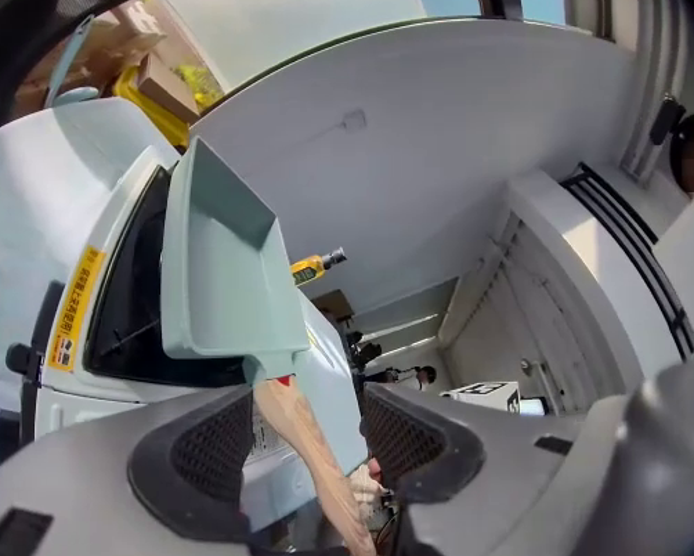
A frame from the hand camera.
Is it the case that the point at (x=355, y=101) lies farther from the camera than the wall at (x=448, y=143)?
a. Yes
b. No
b

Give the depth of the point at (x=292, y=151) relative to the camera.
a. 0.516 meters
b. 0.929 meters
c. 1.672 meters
b

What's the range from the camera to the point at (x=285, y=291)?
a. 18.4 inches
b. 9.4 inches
b

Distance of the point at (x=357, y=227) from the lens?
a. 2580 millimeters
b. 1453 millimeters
b

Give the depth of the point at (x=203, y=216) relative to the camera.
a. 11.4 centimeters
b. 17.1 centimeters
b

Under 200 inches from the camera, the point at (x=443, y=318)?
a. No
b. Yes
b

